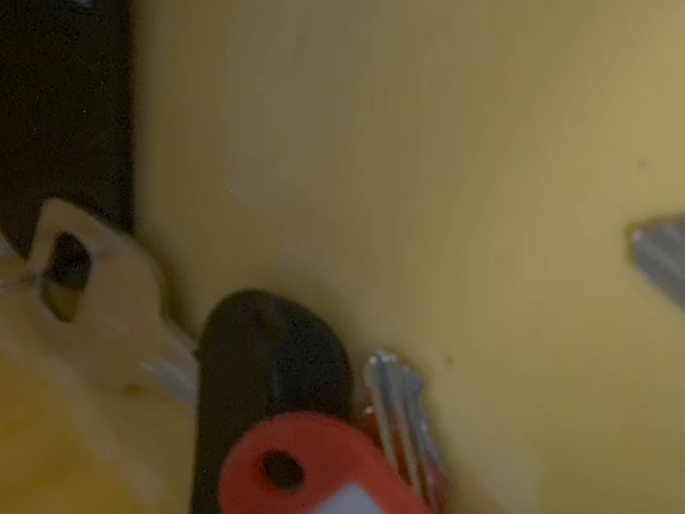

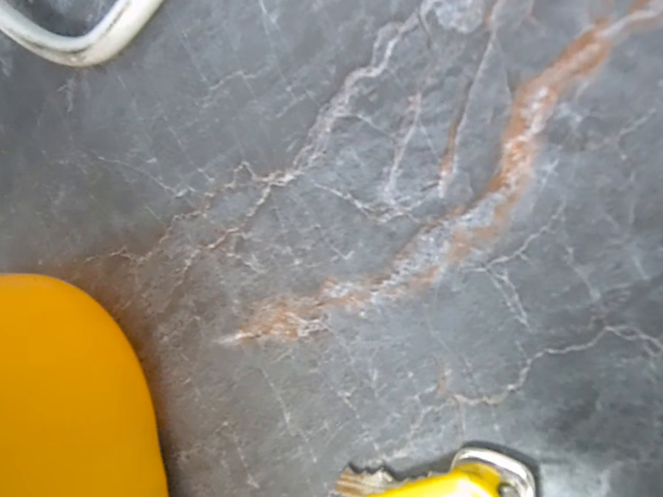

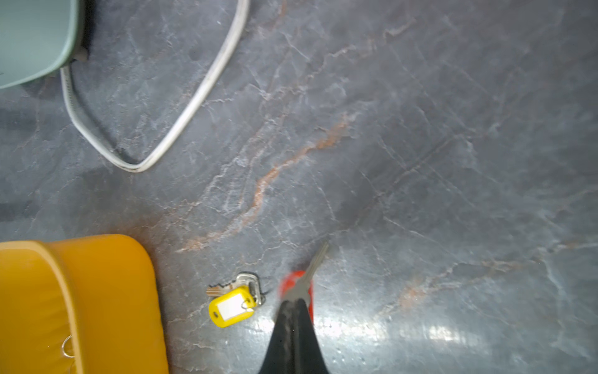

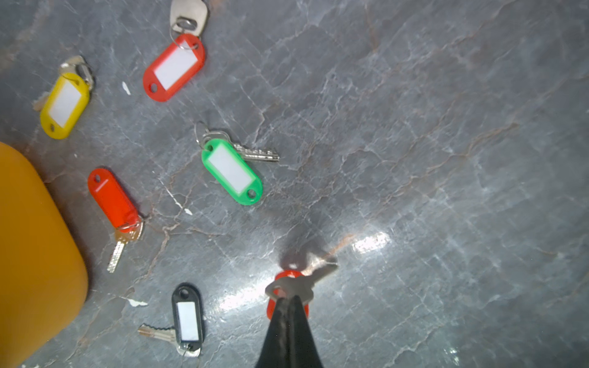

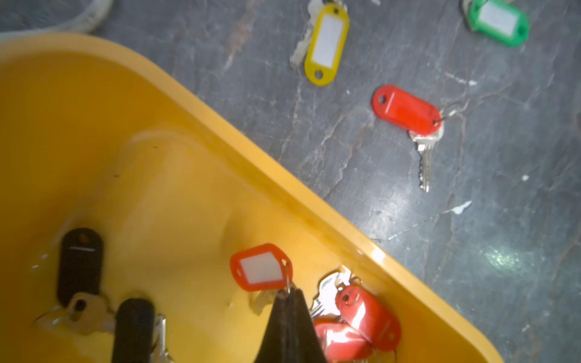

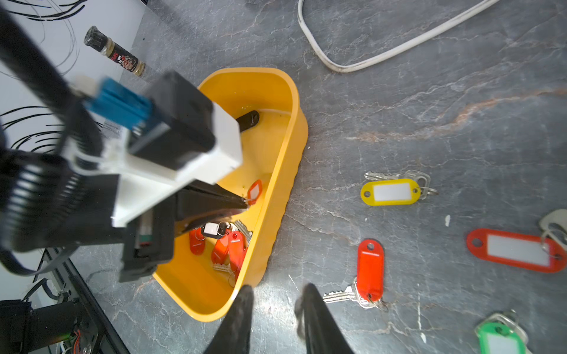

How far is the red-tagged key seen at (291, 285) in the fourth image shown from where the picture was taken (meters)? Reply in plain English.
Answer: Measured from the camera, the red-tagged key seen at (291, 285) in the fourth image shown is 0.132 metres away.
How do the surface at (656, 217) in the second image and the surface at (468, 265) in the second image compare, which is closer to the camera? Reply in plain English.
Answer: From the camera's viewpoint, the closer of the surface at (656, 217) in the second image and the surface at (468, 265) in the second image is the surface at (656, 217) in the second image.
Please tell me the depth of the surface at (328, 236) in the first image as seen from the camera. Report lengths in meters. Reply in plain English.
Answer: The camera depth at the surface at (328, 236) in the first image is 0.084 metres.
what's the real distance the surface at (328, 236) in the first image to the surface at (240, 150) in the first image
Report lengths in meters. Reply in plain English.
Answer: Straight-line distance, the surface at (328, 236) in the first image to the surface at (240, 150) in the first image: 0.014 metres.
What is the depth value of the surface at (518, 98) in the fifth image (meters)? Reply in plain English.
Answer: Relative to the camera, the surface at (518, 98) in the fifth image sits at a depth of 0.152 metres.
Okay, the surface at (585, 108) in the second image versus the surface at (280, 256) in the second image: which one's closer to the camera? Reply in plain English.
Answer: Measured from the camera, the closer of the surface at (585, 108) in the second image and the surface at (280, 256) in the second image is the surface at (585, 108) in the second image.
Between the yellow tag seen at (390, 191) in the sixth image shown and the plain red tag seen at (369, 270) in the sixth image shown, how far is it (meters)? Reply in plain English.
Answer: A string stretched from the plain red tag seen at (369, 270) in the sixth image shown to the yellow tag seen at (390, 191) in the sixth image shown would measure 0.070 metres.
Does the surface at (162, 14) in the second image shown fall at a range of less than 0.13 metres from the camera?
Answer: no
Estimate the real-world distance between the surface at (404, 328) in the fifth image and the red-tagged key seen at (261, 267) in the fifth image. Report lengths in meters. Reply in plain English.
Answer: The real-world distance between the surface at (404, 328) in the fifth image and the red-tagged key seen at (261, 267) in the fifth image is approximately 0.105 metres.
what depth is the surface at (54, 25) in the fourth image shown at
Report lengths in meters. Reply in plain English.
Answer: Judging by eye, the surface at (54, 25) in the fourth image shown is 0.142 metres from the camera.
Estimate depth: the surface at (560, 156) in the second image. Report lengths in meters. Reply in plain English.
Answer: The surface at (560, 156) in the second image lies at roughly 0.098 metres from the camera.
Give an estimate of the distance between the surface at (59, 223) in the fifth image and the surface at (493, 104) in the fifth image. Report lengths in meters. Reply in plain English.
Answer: The surface at (59, 223) in the fifth image and the surface at (493, 104) in the fifth image sit about 0.300 metres from each other.
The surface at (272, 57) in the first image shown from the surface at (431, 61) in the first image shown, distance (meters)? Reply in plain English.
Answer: The distance of the surface at (272, 57) in the first image shown from the surface at (431, 61) in the first image shown is about 0.019 metres.
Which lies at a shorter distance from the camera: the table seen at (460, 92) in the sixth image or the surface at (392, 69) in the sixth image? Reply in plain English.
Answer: Looking at the table seen at (460, 92) in the sixth image and the surface at (392, 69) in the sixth image, what sits nearer the lens is the table seen at (460, 92) in the sixth image.
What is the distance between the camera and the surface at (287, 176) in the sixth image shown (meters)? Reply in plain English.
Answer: The camera depth at the surface at (287, 176) in the sixth image shown is 0.206 metres.
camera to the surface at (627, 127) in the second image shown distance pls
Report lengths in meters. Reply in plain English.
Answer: Seen from the camera, the surface at (627, 127) in the second image shown lies at a depth of 0.090 metres.
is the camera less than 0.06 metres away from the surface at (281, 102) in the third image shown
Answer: no
